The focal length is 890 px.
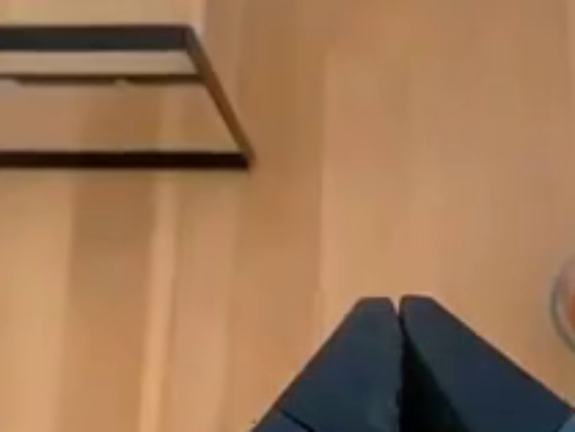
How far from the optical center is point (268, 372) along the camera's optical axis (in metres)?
0.48

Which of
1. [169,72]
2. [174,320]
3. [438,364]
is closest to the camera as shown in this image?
[438,364]

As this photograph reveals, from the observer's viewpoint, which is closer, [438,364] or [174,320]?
[438,364]

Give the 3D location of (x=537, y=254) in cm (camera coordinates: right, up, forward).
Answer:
(13.6, -2.1, 48.3)

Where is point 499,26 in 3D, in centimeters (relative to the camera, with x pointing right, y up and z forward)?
(12.3, 11.1, 51.1)

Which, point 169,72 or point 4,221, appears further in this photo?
point 4,221

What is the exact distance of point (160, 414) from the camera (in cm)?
48.6

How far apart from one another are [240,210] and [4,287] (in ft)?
0.46

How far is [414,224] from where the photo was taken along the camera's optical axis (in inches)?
19.42

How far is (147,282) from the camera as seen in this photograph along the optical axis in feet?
1.64

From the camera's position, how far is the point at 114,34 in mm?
337

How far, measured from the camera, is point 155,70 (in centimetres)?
35.5

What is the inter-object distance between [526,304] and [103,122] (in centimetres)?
26.2

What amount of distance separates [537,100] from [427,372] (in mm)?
442

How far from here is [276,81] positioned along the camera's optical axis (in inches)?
20.37

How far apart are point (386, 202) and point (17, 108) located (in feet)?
0.74

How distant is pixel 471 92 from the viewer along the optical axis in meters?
0.51

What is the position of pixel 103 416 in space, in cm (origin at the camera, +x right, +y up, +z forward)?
(-9.9, -10.8, 48.8)

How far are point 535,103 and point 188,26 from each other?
0.796 ft

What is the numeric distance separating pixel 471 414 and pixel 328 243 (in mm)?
422

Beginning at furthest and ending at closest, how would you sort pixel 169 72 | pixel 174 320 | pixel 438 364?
pixel 174 320
pixel 169 72
pixel 438 364

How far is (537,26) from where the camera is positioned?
0.51 m
